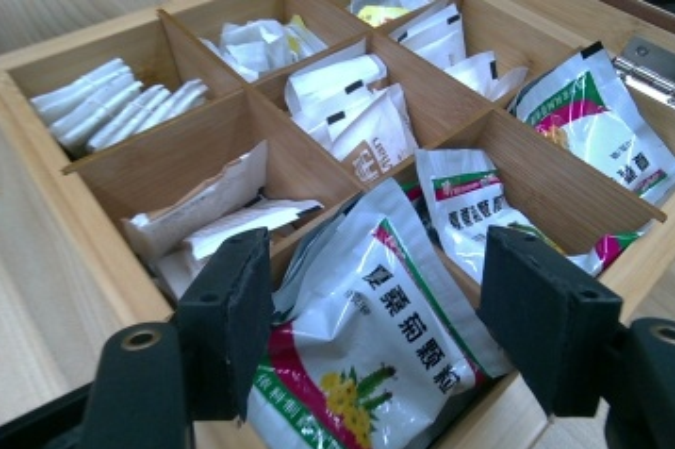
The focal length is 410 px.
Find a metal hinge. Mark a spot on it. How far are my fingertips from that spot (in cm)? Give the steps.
Where the fingertips would meet: pixel (374, 250), depth ≈ 11.2 cm
Metal hinge: pixel (655, 70), depth ≈ 18.2 cm
Forward = object depth - fingertip depth = 18.2 - 11.2 = 7.0 cm
Right of the fingertips ≈ 13.1 cm
Down from the fingertips ≈ -7.6 cm
Distance = √(forward² + right² + down²) = √(7.0² + 13.1² + (-7.6)²) = 16.7 cm
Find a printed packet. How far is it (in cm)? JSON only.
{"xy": [383, 346], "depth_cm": 11.6}
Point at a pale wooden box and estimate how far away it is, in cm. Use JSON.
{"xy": [125, 182], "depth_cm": 15.1}
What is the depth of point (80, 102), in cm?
16.6
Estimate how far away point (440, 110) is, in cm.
18.2
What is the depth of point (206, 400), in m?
0.069
